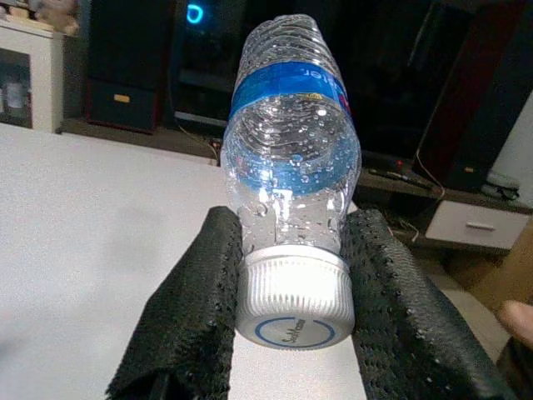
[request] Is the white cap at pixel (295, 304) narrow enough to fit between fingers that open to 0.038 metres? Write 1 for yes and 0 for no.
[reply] 1
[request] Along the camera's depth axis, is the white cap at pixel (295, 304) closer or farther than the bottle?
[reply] closer
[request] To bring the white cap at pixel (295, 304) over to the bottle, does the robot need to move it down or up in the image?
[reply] up
